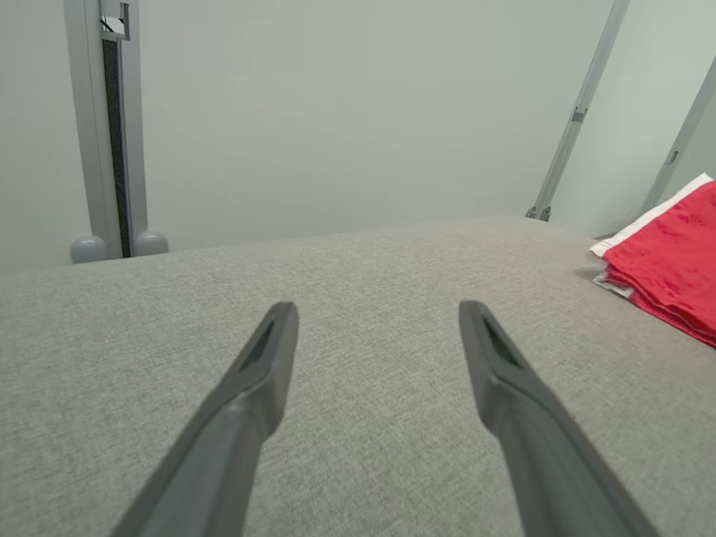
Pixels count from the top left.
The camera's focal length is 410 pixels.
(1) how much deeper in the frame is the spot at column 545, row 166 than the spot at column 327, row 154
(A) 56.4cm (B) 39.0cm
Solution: B
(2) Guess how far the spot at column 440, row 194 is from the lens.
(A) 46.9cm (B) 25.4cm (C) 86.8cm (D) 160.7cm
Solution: C
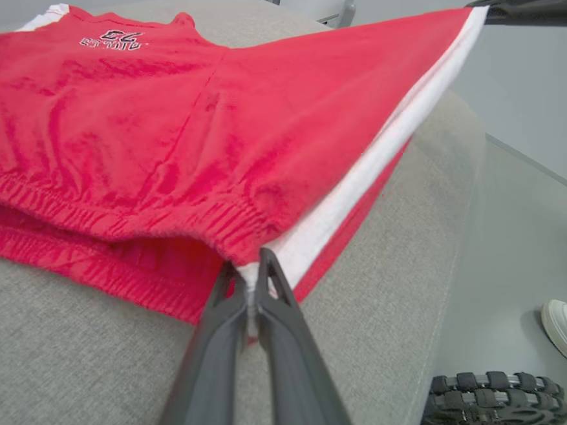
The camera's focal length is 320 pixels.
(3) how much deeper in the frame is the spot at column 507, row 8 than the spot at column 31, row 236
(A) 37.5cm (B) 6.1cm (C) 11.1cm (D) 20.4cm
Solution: C
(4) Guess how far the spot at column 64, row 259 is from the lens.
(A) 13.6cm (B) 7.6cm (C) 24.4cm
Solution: A
